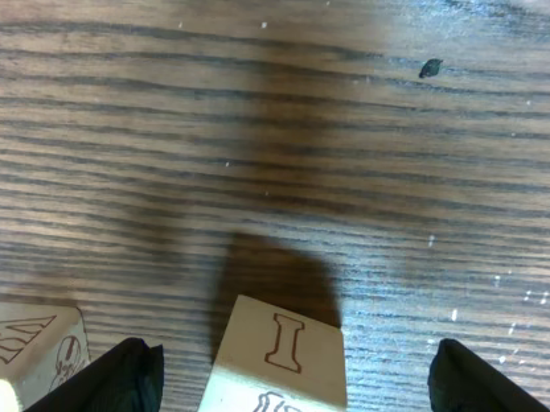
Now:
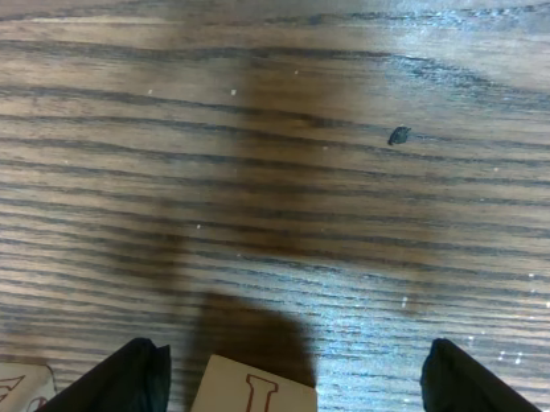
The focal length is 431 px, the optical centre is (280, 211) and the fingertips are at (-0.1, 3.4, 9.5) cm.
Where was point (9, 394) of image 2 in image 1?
[43, 331]
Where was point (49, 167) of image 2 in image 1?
[79, 105]
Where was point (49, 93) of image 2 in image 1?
[79, 28]
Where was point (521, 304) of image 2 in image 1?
[549, 242]
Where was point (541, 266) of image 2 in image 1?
out of view
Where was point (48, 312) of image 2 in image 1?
[78, 253]
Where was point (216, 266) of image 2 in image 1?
[243, 206]
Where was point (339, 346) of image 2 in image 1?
[365, 286]
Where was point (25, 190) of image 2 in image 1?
[56, 130]
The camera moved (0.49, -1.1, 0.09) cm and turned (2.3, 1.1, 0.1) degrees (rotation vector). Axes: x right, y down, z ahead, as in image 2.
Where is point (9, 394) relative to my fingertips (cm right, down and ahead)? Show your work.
In image 1: (43, 331)
Lens distortion: small
Corrected for the turn = (43, 331) rotated by (-2.3, -1.1, -0.1) degrees = (29, 352)
Disparity in y = 352 - 394 = -42 px
Pixels from centre = 352 - 211 = 141 px
Depth = (focal length * move down - pixels from centre * move ahead) / disparity = (431 * (-1.1) - 141 * 0.09) / (-42) = (-474.1 - 12.69) / (-42) = -486.79 / (-42) = 11.6 cm
Right of the camera = (x - centre x) * depth / focal length = (9 - 280) * 11.6 / 431 = -7.3 cm
Down from the camera = (y - centre y) * depth / focal length = (394 - 211) * 11.6 / 431 = 4.9 cm
From the fingertips = (right, down, depth) - fingertips = (-7.3, 4.9, 11.6) - (-0.1, 3.4, 9.5) = (-7.2, 1.5, 2.1) cm
Would the fingertips close on that exact spot? no
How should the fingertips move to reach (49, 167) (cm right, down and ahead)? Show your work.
In image 1: (79, 105)
Lens distortion: small
Corrected for the turn = (79, 105) rotated by (-2.3, -1.1, -0.1) degrees = (71, 123)
Disparity in y = 123 - 167 = -44 px
Pixels from centre = 123 - 211 = -88 px
Depth = (focal length * move down - pixels from centre * move ahead) / disparity = (431 * (-1.1) - (-88) * 0.09) / (-44) = (-474.1 - (-7.92)) / (-44) = -466.18 / (-44) = 10.6 cm
Right of the camera = (x - centre x) * depth / focal length = (49 - 280) * 10.6 / 431 = -5.7 cm
Down from the camera = (y - centre y) * depth / focal length = (167 - 211) * 10.6 / 431 = -1.1 cm
From the fingertips = (right, down, depth) - fingertips = (-5.7, -1.1, 10.6) - (-0.1, 3.4, 9.5) = (-5.6, -4.5, 1.1) cm
Would the fingertips close on that exact spot? no
